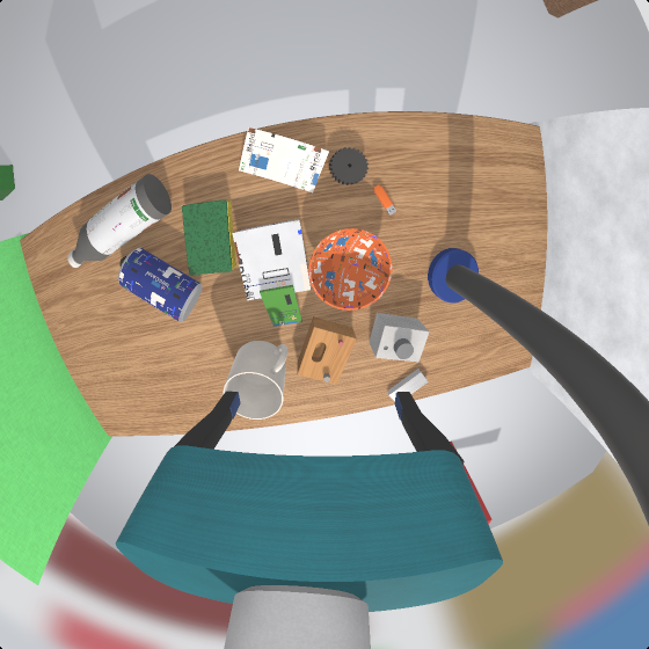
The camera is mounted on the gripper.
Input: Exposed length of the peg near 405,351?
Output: 1.6 centimeters.
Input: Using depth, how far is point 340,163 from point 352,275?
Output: 16.5 centimeters.
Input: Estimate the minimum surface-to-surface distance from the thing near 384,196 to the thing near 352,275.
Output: 5.5 centimeters.
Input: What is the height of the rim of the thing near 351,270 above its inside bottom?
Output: 5.0 centimeters.
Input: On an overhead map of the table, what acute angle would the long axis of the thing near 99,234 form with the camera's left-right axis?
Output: 21 degrees.
